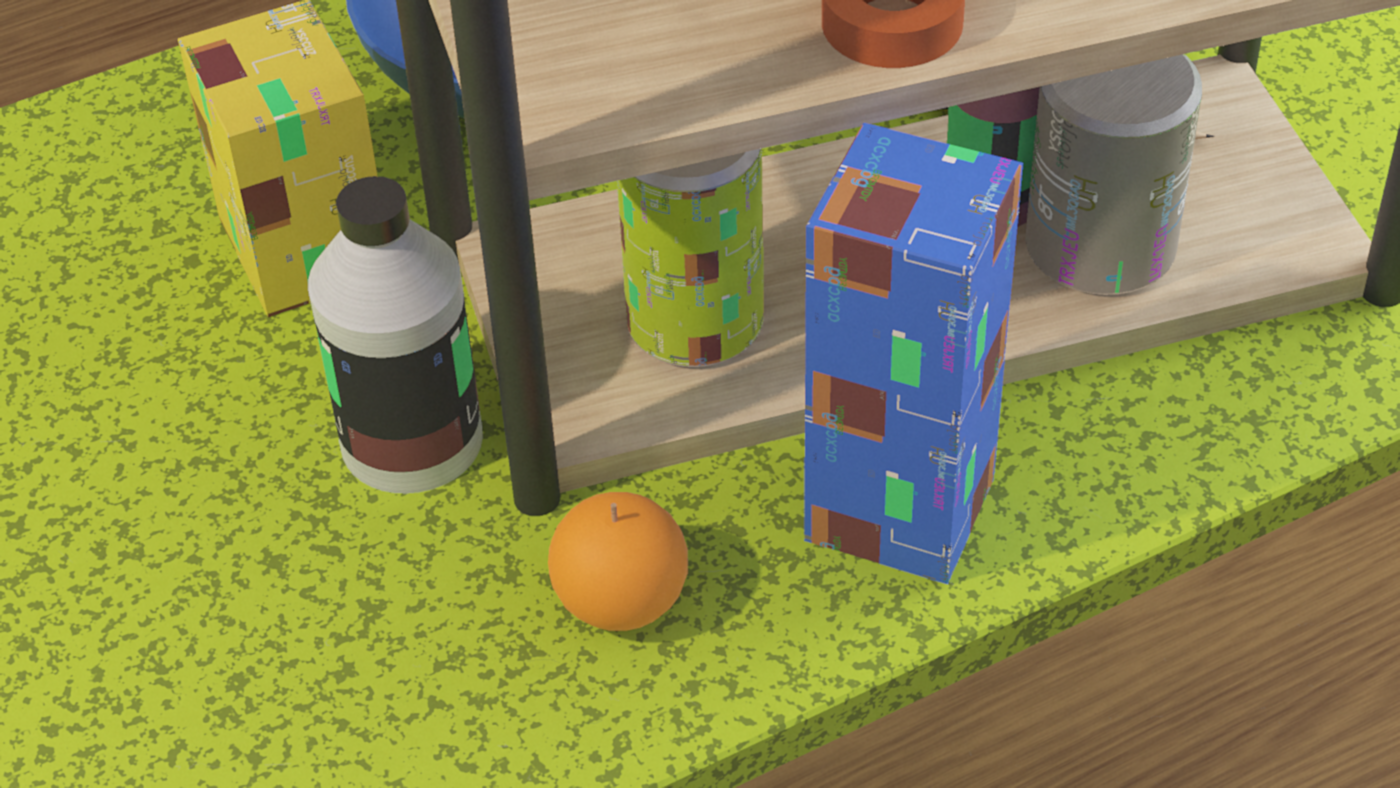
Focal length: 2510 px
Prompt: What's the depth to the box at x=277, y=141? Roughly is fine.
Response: about 117 cm

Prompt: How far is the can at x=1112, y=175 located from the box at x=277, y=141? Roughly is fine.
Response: about 39 cm

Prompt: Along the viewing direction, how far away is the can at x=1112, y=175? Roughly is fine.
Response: about 115 cm

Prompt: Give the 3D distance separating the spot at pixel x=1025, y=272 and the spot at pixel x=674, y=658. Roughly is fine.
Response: about 28 cm

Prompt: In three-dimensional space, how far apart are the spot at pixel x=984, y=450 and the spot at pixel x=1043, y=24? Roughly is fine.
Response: about 19 cm

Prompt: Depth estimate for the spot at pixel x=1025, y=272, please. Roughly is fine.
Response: about 123 cm

